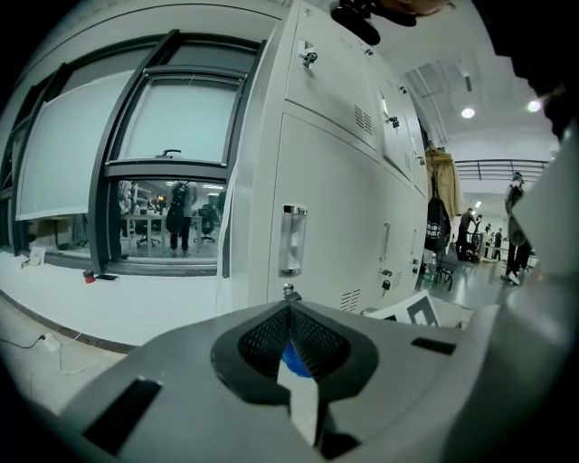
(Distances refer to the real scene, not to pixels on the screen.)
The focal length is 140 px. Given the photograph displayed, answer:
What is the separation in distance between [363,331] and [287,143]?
0.747 feet

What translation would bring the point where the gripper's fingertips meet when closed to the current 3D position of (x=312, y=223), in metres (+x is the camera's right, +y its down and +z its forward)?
(0.030, -0.068, 0.106)

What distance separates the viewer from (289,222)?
19.7cm

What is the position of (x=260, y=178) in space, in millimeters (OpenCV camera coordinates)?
(-38, -72, 170)

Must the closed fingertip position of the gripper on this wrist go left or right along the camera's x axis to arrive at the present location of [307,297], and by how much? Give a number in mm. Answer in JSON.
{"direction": "right", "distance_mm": 25}

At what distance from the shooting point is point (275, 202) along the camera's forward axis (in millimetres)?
184

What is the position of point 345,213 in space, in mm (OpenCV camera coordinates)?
(107, -37, 246)

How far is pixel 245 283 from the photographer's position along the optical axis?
182mm

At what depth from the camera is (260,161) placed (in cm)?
16.7

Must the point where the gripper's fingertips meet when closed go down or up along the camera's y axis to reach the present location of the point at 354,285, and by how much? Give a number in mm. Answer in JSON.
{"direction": "down", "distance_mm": 69}

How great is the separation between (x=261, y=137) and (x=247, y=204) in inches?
3.77

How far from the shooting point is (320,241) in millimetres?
228

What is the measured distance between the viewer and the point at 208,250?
34.44 inches

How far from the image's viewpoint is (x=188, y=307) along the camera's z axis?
20.71 inches

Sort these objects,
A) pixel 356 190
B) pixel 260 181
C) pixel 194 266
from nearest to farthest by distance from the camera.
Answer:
pixel 260 181 < pixel 356 190 < pixel 194 266

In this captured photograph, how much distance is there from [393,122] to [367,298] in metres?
0.518

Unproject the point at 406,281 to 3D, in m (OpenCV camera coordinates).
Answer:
(0.540, 0.223, 0.490)

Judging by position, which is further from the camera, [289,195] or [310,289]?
[310,289]

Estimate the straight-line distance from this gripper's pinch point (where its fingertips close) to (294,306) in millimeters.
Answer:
13

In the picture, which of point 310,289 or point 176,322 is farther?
point 176,322

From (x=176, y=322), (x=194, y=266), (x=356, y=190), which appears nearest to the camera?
(x=356, y=190)

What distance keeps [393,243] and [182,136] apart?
4.053 feet

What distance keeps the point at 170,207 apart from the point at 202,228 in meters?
0.263

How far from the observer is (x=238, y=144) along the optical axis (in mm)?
763

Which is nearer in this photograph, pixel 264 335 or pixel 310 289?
pixel 264 335

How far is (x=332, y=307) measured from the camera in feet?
0.871

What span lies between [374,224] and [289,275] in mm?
243
